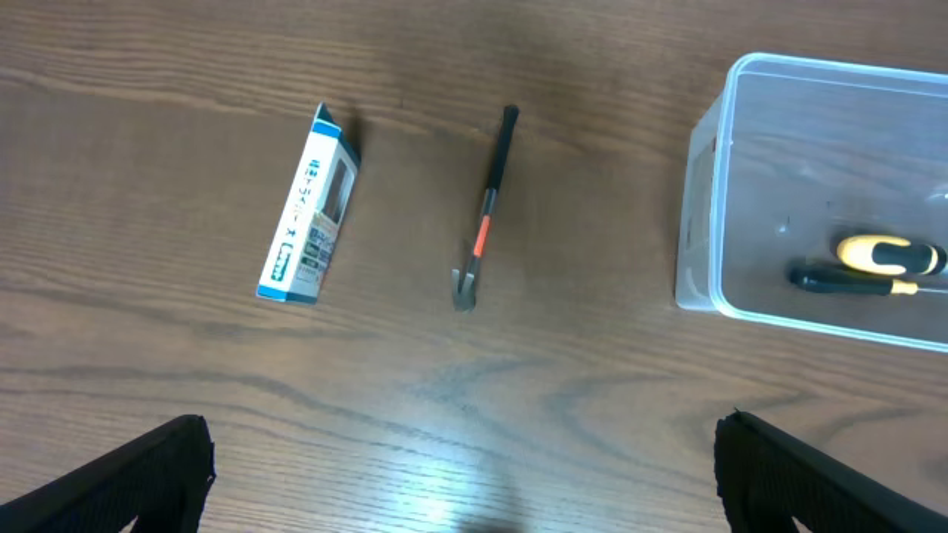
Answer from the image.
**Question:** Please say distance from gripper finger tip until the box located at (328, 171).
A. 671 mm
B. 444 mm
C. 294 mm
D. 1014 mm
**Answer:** C. 294 mm

